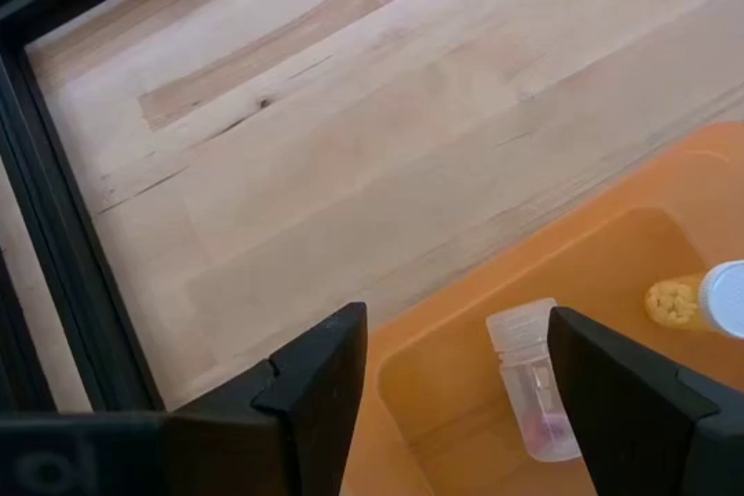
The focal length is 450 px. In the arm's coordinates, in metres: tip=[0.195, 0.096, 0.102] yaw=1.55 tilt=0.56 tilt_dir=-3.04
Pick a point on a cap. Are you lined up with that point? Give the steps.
Cap: pixel (743, 290)
Going straight down, the gripper lands at: (462, 338)
Offset right in the image: about 0.095 m
Offset up in the image: about 0.015 m
Image right, in the arm's axes = (cos(yaw), sin(yaw)) = (cos(1.55), sin(1.55)) = (0.021, 1.000)
Image up, in the arm's axes = (-sin(yaw), cos(yaw)) = (-1.000, 0.021)
Move = offset right * image right + offset up * image up = 0.095 * (0.021, 1.000) + 0.015 * (-1.000, 0.021) = (-0.013, 0.095) m
New position = tip + move = (0.195, 0.096) + (-0.013, 0.095) = (0.182, 0.191) m
Distance to move = sqrt((-0.013)^2 + 0.095^2) = 0.096 m
Lined up (within 0.02 m)? 0.096 >= 0.02, so no
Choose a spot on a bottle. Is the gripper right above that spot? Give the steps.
Bottle: pixel (520, 324)
Going straight down, the gripper lands at: (462, 338)
Offset right in the image: about 0.025 m
Offset up in the image: about 0.006 m
Image right, in the arm's axes = (cos(yaw), sin(yaw)) = (cos(1.55), sin(1.55)) = (0.021, 1.000)
Image up, in the arm's axes = (-sin(yaw), cos(yaw)) = (-1.000, 0.021)
Move = offset right * image right + offset up * image up = 0.025 * (0.021, 1.000) + 0.006 * (-1.000, 0.021) = (-0.005, 0.025) m
New position = tip + move = (0.195, 0.096) + (-0.005, 0.025) = (0.190, 0.121) m
Distance to move = sqrt((-0.005)^2 + 0.025^2) = 0.025 m
Lined up (within 0.02 m)? 0.025 >= 0.02, so no
